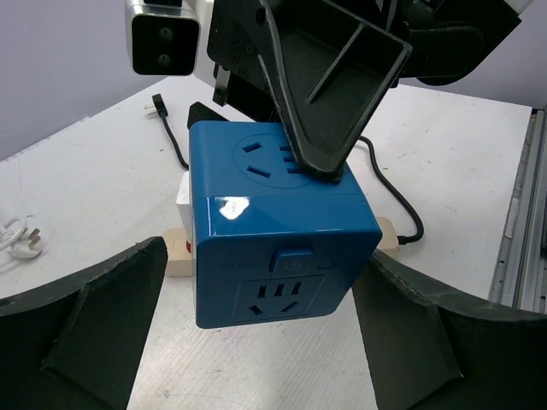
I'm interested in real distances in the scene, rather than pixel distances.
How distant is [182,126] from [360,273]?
0.534 m

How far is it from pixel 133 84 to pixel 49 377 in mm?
781

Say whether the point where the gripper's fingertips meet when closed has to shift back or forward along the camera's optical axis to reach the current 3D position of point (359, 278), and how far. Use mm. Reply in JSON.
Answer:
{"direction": "back", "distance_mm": 21}

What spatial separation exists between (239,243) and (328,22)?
0.111m

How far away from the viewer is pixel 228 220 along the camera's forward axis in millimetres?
98

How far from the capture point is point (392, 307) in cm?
9.5

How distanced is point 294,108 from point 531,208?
1.355 ft

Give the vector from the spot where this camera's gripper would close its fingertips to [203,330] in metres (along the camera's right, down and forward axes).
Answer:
(-0.054, 0.099, 0.166)

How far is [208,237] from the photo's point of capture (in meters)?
0.095

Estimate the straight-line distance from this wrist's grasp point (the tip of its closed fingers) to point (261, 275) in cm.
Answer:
3.8

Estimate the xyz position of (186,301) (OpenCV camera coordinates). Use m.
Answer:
(-0.081, 0.095, 0.339)

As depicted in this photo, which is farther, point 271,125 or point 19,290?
point 19,290

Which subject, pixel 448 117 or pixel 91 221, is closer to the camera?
pixel 91 221

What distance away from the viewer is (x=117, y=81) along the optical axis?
2.324ft

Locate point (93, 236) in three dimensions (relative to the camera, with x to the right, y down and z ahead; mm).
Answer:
(-217, 35, 417)

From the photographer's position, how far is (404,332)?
87 mm

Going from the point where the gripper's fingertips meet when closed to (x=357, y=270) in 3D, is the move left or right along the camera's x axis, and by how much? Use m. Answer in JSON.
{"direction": "right", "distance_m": 0.038}

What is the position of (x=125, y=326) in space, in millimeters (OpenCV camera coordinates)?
(-47, 39, 110)

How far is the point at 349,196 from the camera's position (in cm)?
11.2

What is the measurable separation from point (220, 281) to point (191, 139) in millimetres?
53

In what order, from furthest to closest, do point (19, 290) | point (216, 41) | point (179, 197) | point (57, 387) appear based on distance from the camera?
point (19, 290) → point (179, 197) → point (216, 41) → point (57, 387)

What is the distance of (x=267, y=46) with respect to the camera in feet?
0.458

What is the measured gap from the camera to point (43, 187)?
49.7 cm

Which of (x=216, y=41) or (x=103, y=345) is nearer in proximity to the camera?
(x=103, y=345)

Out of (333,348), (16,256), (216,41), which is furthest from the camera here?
(16,256)

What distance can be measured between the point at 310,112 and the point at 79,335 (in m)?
0.102

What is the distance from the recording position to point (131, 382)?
0.382 ft
